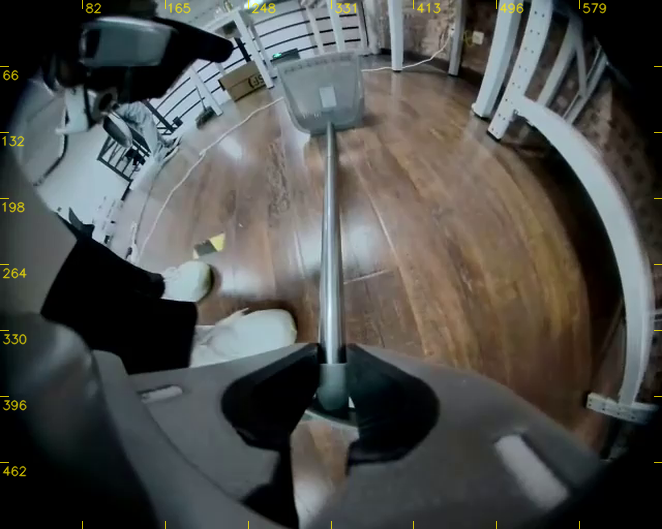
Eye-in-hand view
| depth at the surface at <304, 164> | 369 mm |
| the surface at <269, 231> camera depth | 332 mm |
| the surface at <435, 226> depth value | 264 mm |
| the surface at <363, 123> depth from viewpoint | 386 mm |
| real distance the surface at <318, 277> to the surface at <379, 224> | 152 mm |
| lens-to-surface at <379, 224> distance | 287 mm |
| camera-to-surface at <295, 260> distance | 301 mm |
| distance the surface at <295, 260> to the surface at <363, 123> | 477 mm |
